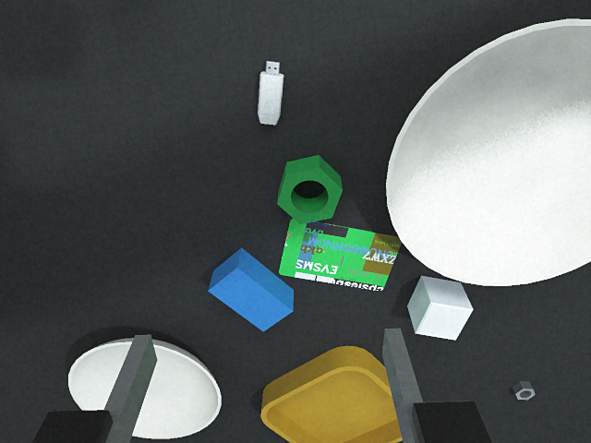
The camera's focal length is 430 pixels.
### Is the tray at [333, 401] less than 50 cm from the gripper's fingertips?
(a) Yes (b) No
a

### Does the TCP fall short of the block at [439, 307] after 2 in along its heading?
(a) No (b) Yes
b

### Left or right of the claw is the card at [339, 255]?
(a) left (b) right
b

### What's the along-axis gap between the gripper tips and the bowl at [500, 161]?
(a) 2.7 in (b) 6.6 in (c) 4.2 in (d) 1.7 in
b

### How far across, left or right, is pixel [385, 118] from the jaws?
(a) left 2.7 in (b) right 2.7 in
b

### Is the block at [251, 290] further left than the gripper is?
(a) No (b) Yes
b

